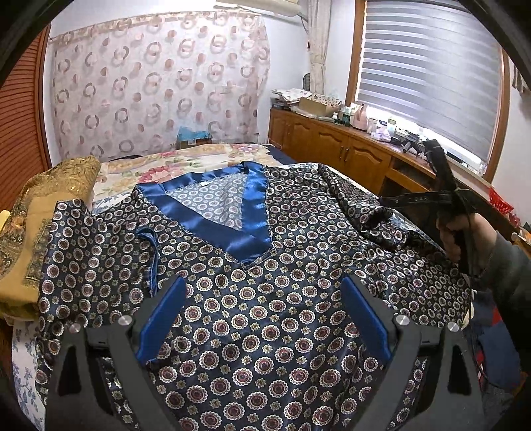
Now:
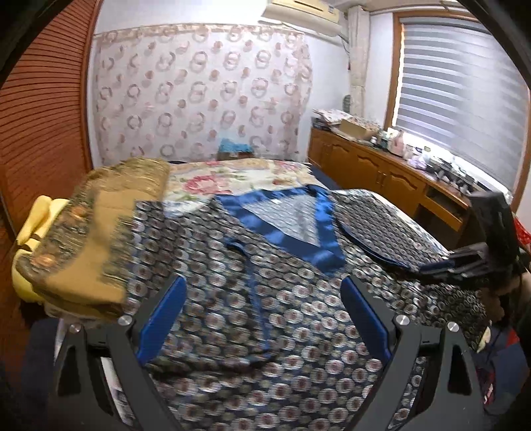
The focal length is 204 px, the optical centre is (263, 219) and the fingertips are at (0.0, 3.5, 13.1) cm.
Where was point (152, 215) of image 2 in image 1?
[69, 214]
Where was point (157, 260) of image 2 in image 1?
[68, 258]
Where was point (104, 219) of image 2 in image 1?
[33, 225]
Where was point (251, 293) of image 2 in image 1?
[151, 287]
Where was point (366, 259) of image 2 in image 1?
[301, 239]
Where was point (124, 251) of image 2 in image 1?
[41, 253]
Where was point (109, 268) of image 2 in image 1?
[30, 270]
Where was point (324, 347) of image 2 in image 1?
[227, 353]
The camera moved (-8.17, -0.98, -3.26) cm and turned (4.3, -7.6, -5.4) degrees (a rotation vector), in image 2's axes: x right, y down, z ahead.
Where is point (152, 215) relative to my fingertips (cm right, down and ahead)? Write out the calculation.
In image 1: (69, 214)
Lens distortion: too large to triangulate
Depth by eye: about 24.0 cm
Right of the camera: about -14.6 cm
Down from the camera: about -0.6 cm
Offset = (right, down, depth) - fingertips = (-14.6, -0.6, 24.0) - (0.0, 3.5, 13.1) = (-14.6, -4.1, 10.9) cm
Is that point where the fingertips would close? no
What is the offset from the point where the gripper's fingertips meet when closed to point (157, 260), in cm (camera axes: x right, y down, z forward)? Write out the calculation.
In image 1: (68, 258)
Lens distortion: too large to triangulate
Depth by eye: about 20.2 cm
Right of the camera: about -11.8 cm
Down from the camera: about 4.5 cm
Offset = (right, down, depth) - fingertips = (-11.8, 4.5, 20.2) - (0.0, 3.5, 13.1) = (-11.8, 1.0, 7.1) cm
Is that point where the fingertips would close? no
